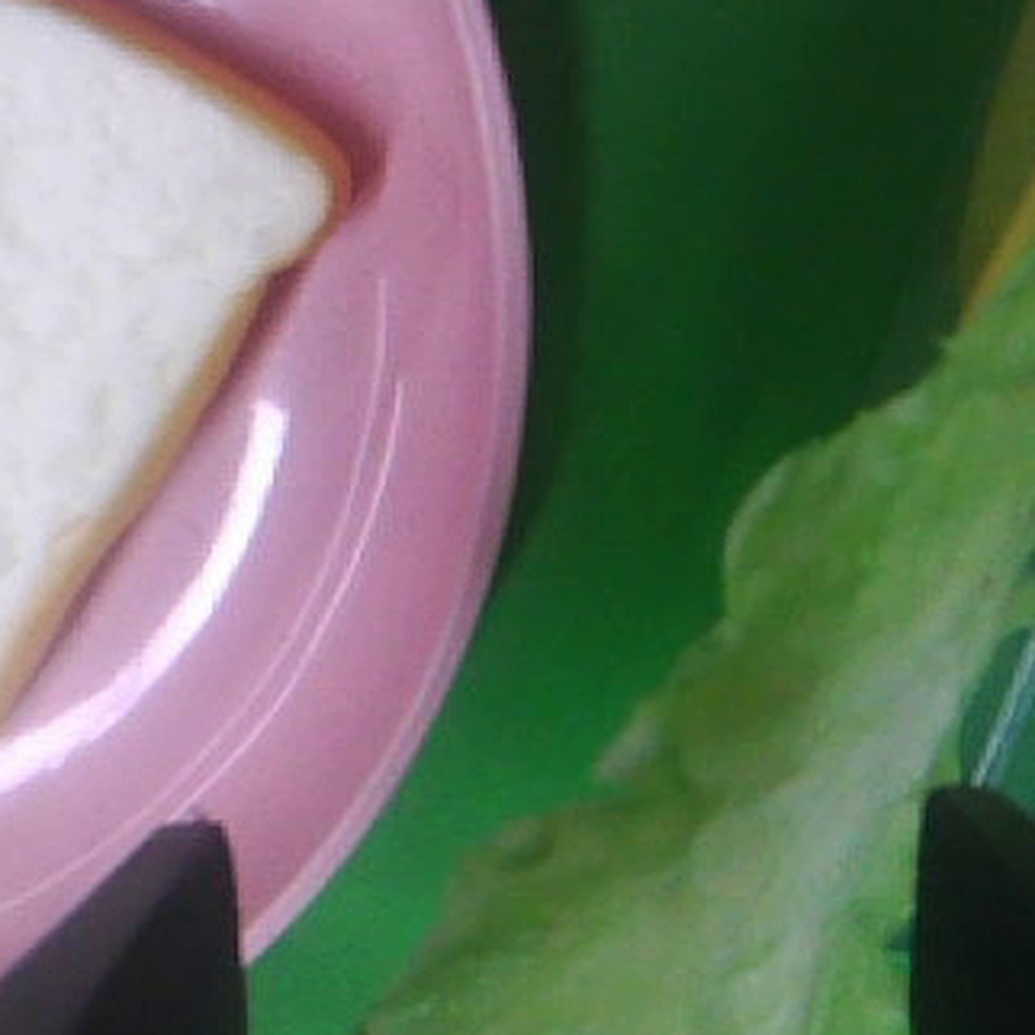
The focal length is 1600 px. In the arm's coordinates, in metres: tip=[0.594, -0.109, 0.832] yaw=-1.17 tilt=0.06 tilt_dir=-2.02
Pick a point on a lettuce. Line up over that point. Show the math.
Lettuce: at (811, 853)
Where the gripper would land: (556, 919)
Gap right in the picture ≈ 0.025 m
Gap up in the picture ≈ -0.011 m (as if seen from straight overhead; perspective puts the point's pixel above the landing spot)
Picture right, in the arm's axes = (cos(yaw), sin(yaw)) = (cos(-1.17), sin(-1.17)) = (0.390, -0.921)
Picture up, in the arm's axes = (-sin(yaw), cos(yaw)) = (0.921, 0.390)
Move = gap right * picture right + gap up * picture up = 0.025 * (0.390, -0.921) + (-0.011) * (0.921, 0.390) = (0.000, -0.027) m
New position = tip + move = (0.594, -0.109) + (0.000, -0.027) = (0.594, -0.136) m
Distance to move = sqrt(0.000^2 + (-0.027)^2) = 0.027 m
Lined up before moving (within 0.02 m)? 0.027 >= 0.02, so no
